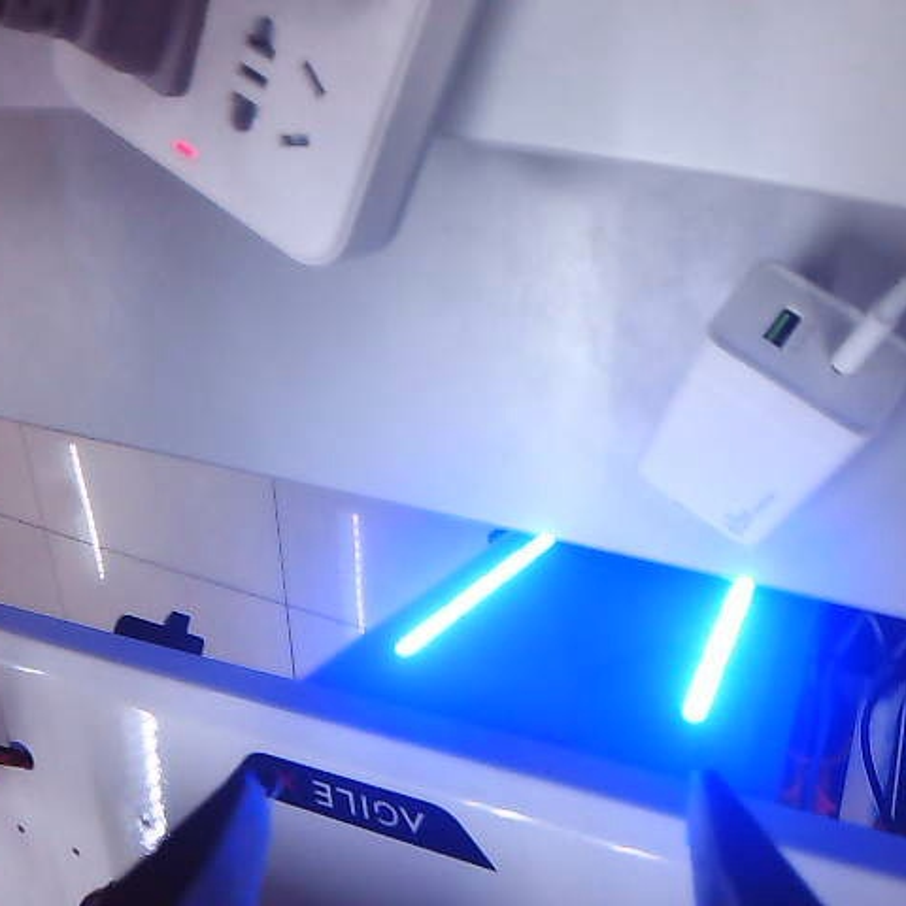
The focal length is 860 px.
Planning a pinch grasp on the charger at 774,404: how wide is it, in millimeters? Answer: 41 mm
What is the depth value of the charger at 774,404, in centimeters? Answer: 19.7 cm
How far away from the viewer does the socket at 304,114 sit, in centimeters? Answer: 18.8 cm
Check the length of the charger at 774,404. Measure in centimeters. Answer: 6.9 cm
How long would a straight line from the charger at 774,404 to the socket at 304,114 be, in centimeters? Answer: 12.3 cm
